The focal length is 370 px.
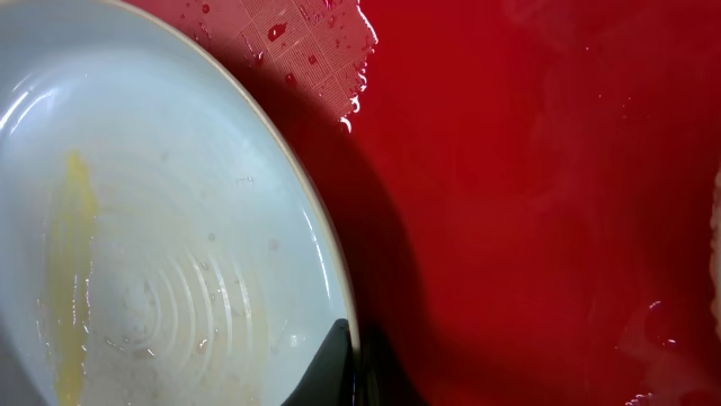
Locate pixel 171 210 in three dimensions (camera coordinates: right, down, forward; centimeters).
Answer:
(-5.7, 0.3, 11.1)

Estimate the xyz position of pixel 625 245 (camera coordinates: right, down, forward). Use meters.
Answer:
(0.057, 0.009, 0.077)

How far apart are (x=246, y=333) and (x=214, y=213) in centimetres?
3.7

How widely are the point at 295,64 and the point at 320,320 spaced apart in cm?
6.8

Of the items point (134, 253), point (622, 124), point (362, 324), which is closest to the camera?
point (622, 124)

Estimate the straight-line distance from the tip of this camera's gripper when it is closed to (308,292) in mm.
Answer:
17

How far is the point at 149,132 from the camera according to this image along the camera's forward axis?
10.9cm

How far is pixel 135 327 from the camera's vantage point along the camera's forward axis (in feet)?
0.406

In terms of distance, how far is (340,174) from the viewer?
0.310 feet

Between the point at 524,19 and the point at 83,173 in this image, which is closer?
the point at 524,19

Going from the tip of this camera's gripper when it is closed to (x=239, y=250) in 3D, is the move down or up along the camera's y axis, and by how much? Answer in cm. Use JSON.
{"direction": "up", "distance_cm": 2.1}

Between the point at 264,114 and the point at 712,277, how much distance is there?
10.6cm

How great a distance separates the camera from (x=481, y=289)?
3.45 inches

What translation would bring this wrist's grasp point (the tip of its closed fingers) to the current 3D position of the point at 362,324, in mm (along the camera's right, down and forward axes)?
(2, -2, 4)

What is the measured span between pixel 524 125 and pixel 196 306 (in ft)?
0.345

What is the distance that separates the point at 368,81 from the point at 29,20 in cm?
11.0

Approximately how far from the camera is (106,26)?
0.105 meters

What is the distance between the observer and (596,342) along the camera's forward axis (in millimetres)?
82

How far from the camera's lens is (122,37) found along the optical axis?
0.343 feet

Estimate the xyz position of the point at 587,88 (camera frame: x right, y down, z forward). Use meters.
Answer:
(0.048, -0.023, 0.075)

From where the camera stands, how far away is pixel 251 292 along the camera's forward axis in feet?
0.348

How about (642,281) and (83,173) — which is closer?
(642,281)

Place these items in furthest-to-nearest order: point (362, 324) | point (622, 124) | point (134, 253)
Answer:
point (134, 253) → point (362, 324) → point (622, 124)

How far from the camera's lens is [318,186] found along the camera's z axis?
97 millimetres

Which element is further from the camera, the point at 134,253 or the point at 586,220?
the point at 134,253

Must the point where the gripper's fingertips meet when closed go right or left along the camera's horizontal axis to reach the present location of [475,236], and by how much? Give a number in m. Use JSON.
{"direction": "right", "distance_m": 0.028}
